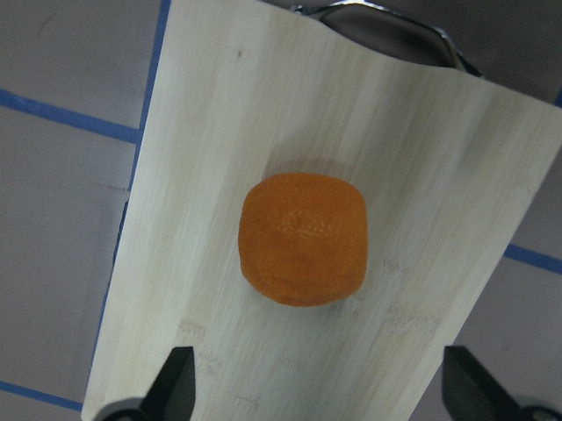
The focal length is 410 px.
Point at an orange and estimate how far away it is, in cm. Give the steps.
Position in the image: (303, 221)
Edge pixels: (238, 239), (367, 239)
Size in the image = 367 - 238 = 129 px
Physical size ~ 6.4 cm
Distance from the camera = focal length * physical size / size in the image = 410 * 6.4 / 129 = 20.3 cm
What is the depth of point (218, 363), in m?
0.281
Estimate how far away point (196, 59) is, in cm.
21.6
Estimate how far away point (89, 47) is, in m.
0.224
